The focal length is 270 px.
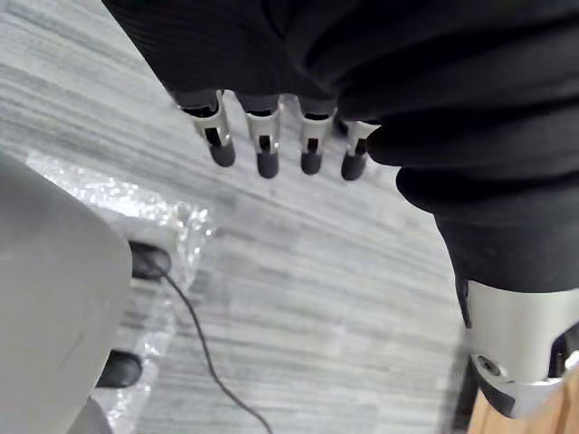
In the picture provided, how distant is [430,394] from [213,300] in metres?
0.782

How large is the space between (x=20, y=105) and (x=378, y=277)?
2.824 feet

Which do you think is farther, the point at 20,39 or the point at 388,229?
the point at 388,229

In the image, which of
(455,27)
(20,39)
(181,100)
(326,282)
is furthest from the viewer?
(326,282)

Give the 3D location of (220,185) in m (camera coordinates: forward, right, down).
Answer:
(0.596, -0.169, -0.091)

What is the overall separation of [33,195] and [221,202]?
487 mm

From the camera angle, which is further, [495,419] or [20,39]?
[495,419]

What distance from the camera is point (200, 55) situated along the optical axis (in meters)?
0.073

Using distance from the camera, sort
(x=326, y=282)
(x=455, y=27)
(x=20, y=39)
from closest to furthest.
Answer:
(x=455, y=27)
(x=20, y=39)
(x=326, y=282)

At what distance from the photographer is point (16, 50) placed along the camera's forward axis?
457 mm

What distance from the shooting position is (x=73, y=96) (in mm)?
491

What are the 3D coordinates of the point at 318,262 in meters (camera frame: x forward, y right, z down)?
(0.711, 0.055, 0.092)

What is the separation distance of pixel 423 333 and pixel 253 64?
977 millimetres

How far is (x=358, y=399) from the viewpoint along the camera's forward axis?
78.6cm

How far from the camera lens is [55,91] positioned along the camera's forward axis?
480 mm

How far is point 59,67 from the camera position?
481mm

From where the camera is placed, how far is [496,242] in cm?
5.8

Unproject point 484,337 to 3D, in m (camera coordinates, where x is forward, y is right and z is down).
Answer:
(0.075, 0.051, 0.030)

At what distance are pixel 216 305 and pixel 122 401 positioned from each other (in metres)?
0.244

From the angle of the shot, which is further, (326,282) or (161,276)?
(326,282)

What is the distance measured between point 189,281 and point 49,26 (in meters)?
0.526

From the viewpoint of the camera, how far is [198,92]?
93mm

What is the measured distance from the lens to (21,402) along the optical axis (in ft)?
0.324
